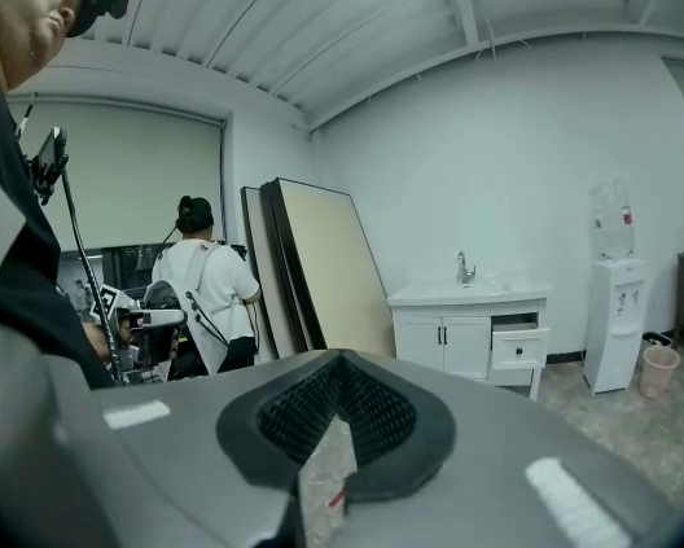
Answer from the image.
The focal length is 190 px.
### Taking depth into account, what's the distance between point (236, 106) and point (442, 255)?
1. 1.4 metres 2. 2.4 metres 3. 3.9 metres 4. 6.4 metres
2.

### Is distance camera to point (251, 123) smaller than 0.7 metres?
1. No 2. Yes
1.

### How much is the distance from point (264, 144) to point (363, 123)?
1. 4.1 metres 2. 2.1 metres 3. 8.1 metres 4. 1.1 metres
4.

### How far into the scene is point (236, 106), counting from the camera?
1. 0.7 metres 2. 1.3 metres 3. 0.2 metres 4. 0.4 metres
2.

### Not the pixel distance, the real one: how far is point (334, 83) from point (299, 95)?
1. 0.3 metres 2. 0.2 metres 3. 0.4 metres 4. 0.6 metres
3.

